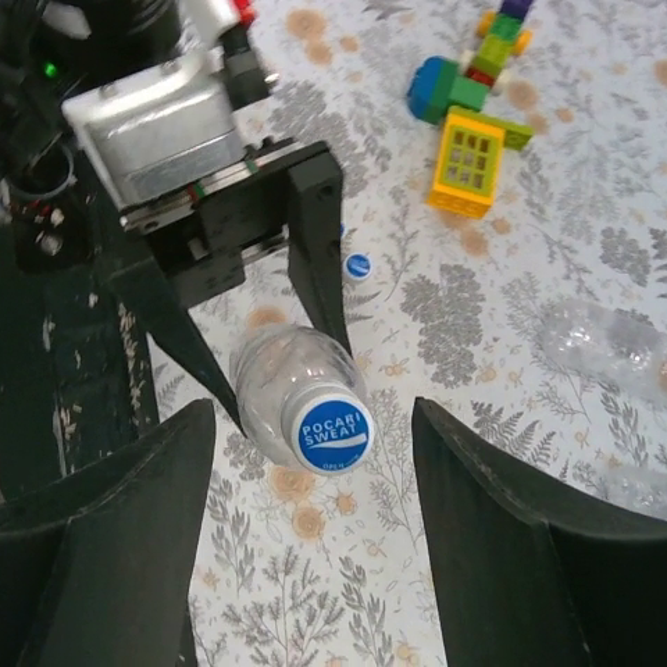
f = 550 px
Looking at this frame, how far are the fingertips from the loose blue cap at (357, 267)?
The loose blue cap at (357, 267) is 406 mm away.
